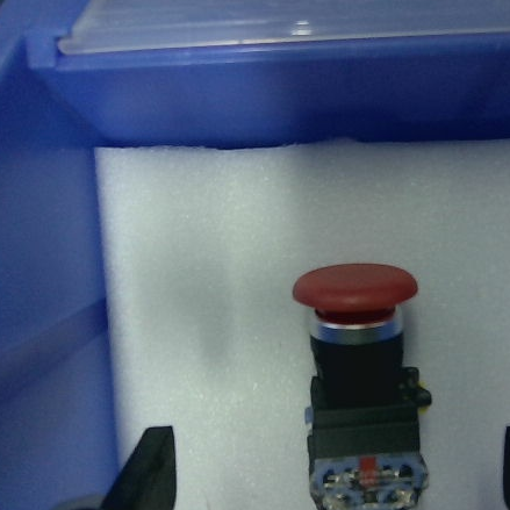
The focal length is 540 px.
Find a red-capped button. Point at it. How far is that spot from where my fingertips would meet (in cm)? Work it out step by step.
Where the fingertips would meet: at (344, 436), depth ≈ 16.0 cm
Red-capped button: at (352, 293), depth ≈ 17.0 cm
Ahead = object depth − fingertip depth = 17.0 − 16.0 = 1.0 cm
Right of the fingertips ≈ 0.3 cm
Down from the fingertips ≈ -4.2 cm
Distance = √(ahead² + right² + down²) = √(1.0² + 0.3² + (-4.2)²) = 4.3 cm
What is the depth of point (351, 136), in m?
0.188
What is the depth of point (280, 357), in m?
0.196
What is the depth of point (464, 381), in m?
0.196
